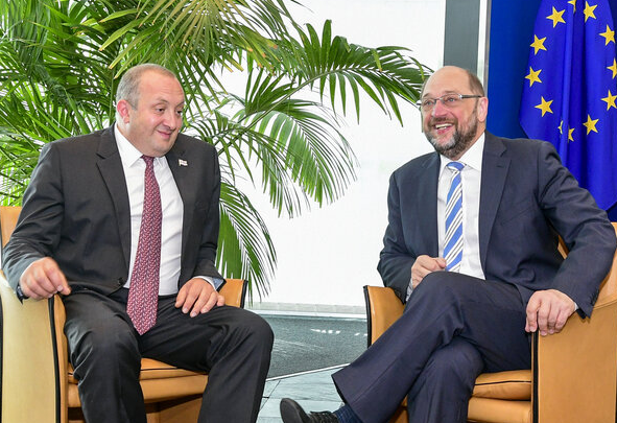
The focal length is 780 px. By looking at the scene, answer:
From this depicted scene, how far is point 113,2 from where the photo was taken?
2.81m

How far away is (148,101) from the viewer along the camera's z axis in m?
2.29

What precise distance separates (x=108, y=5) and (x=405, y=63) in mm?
1127

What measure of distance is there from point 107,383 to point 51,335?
179 mm

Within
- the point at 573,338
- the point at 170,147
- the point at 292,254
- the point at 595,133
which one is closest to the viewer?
the point at 573,338

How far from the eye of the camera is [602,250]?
2.07 m

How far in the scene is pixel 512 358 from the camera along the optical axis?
6.77ft

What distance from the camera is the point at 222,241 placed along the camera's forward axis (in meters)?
3.06

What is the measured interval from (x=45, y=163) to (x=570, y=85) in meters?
2.64

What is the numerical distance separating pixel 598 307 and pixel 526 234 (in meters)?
0.36

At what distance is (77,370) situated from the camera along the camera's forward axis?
1938 mm

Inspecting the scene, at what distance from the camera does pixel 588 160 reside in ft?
12.7

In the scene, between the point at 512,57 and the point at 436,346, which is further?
the point at 512,57

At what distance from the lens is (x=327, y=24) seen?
2908 millimetres

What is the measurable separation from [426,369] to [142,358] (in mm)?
792

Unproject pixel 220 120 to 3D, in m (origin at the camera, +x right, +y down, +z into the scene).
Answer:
(-0.36, -0.37, 3.15)

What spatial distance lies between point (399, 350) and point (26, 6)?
72.5 inches

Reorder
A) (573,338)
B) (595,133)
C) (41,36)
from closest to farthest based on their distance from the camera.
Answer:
(573,338)
(41,36)
(595,133)

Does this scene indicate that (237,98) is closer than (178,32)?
No

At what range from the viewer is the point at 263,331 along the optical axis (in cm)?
211

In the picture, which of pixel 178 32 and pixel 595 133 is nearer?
pixel 178 32

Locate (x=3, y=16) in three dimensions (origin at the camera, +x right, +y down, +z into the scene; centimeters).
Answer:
(-110, -70, 281)

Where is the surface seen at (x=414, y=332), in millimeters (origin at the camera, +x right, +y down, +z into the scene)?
(273, 311, 1984)
